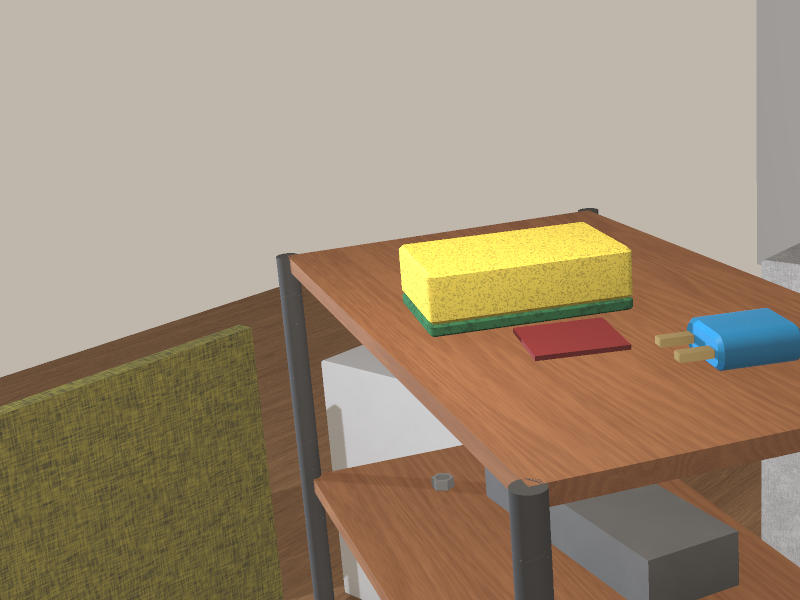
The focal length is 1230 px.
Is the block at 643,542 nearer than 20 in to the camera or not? no
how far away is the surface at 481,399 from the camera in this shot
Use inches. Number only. 20.4
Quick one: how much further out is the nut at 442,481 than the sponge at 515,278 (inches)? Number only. 7.5
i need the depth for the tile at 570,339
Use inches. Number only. 22.8
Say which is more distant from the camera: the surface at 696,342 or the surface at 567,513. surface at 567,513
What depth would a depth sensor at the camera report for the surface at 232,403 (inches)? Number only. 49.8
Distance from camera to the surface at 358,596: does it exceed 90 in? yes
